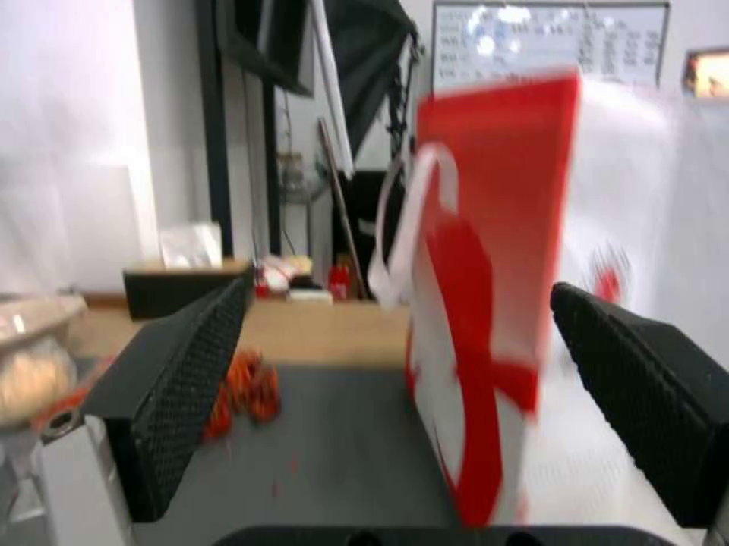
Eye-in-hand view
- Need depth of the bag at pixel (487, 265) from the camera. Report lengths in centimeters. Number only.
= 25.6
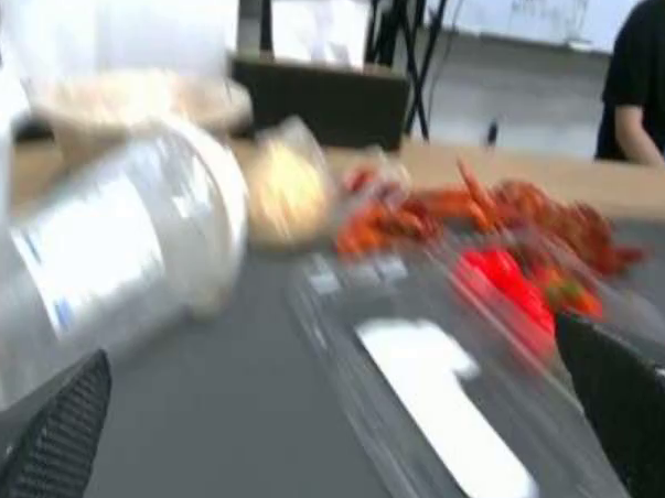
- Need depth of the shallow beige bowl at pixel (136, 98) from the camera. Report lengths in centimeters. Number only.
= 50.3
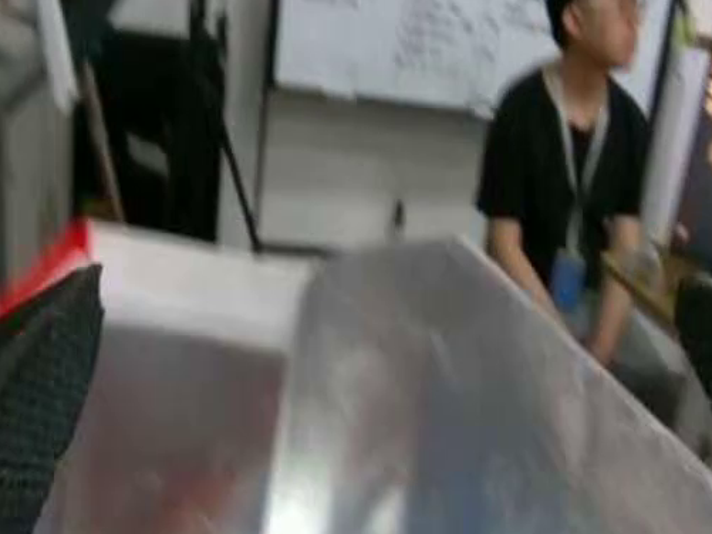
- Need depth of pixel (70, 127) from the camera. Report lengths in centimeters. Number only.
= 235.4
